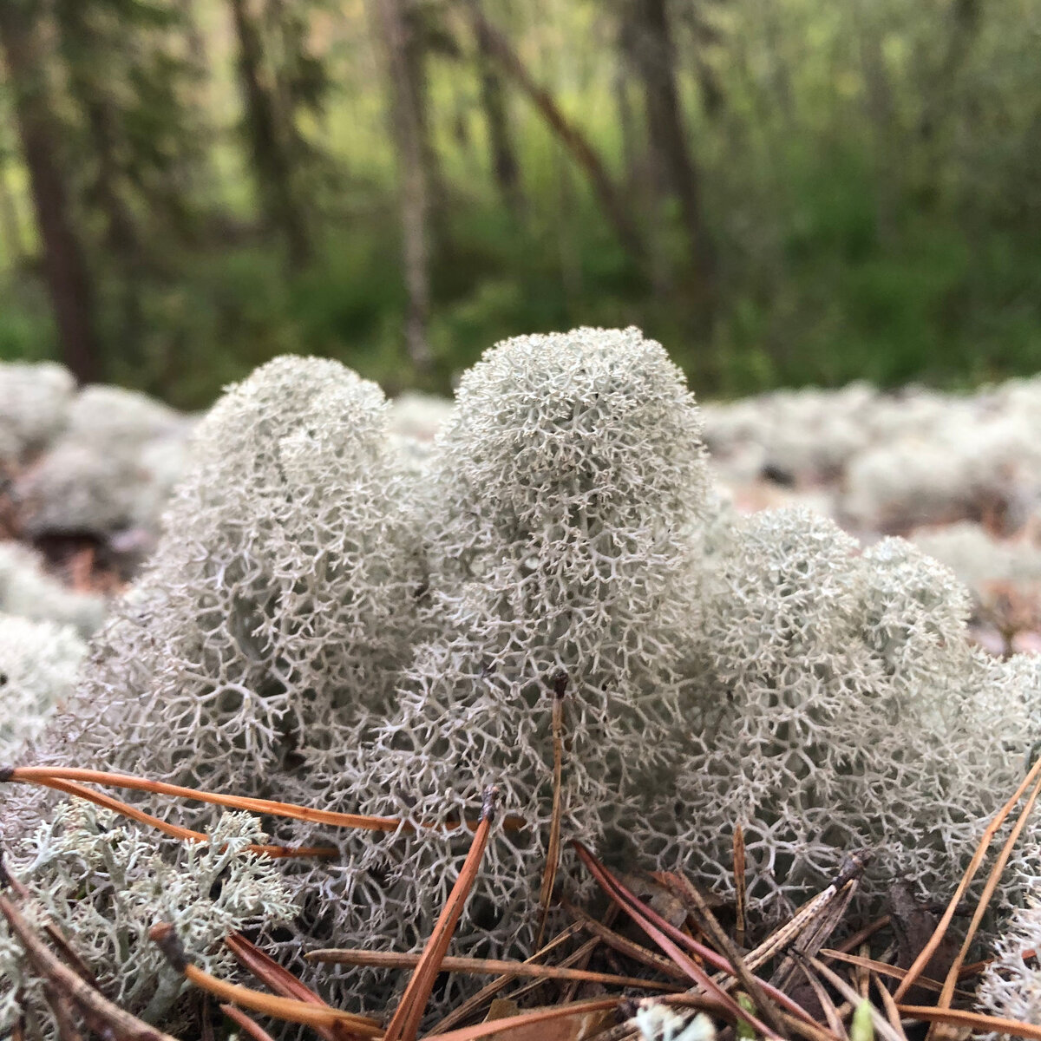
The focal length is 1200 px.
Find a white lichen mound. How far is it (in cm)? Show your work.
Pixel: (537, 625)
Edge pixels: (459, 948), (620, 334)
Span in the image = sqrt((620 - 459)^2 + (948 - 334)^2) = 635 px
Actual span: about 7.8 cm
Depth = focal length * actual span / span in the image = 1200 * 7.8 / 635 = 14.7 cm
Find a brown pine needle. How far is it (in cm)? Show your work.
Pixel: (481, 967)
Edge pixels: (309, 954), (677, 989)
Span in the image = sqrt((677 - 309)^2 + (989 - 954)^2) = 370 px
Actual span: about 4.2 cm
Depth = focal length * actual span / span in the image = 1200 * 4.2 / 370 = 13.6 cm
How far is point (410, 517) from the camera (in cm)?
15.8
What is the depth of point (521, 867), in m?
0.144
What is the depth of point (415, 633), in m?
0.158
